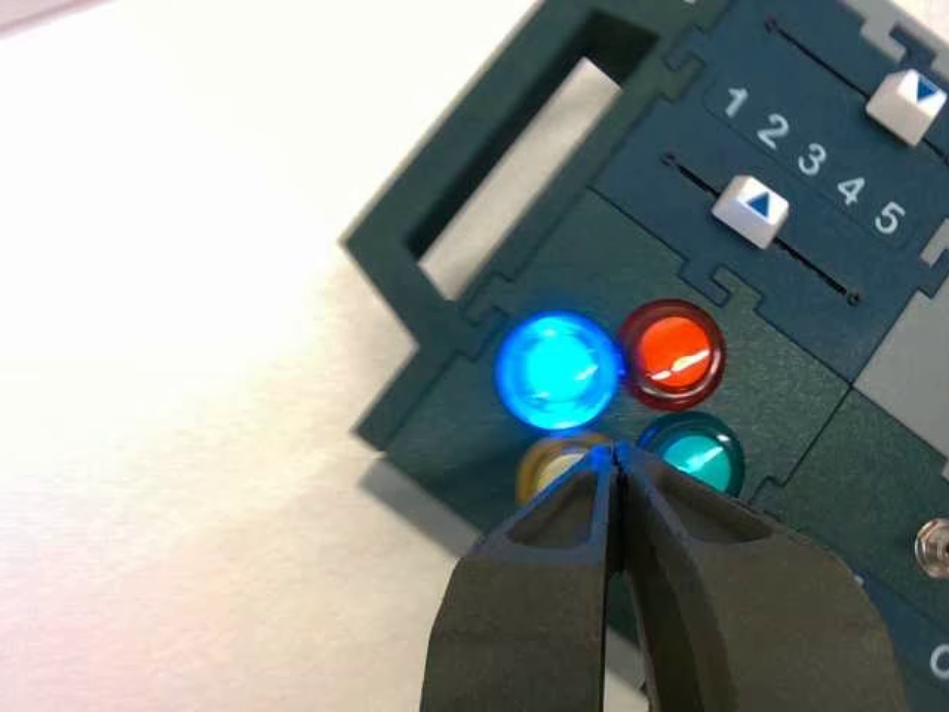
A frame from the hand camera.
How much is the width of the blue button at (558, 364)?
Roughly 0.035 metres
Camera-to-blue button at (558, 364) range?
Roughly 0.183 metres
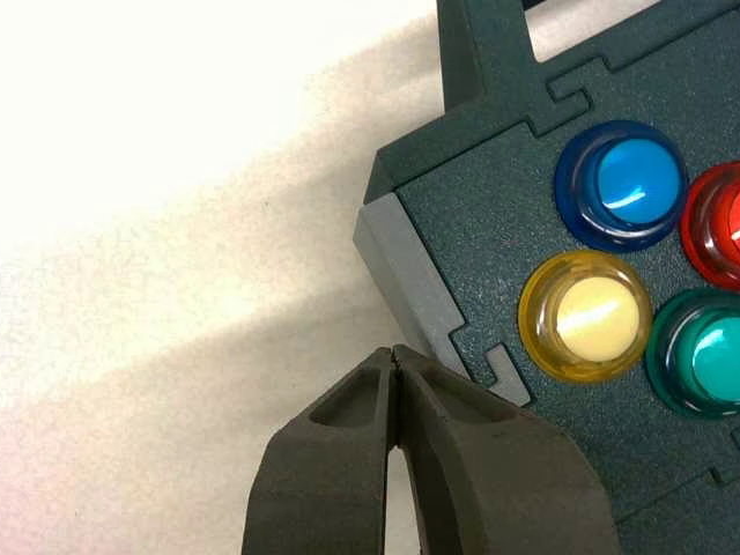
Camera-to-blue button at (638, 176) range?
Roughly 0.117 metres
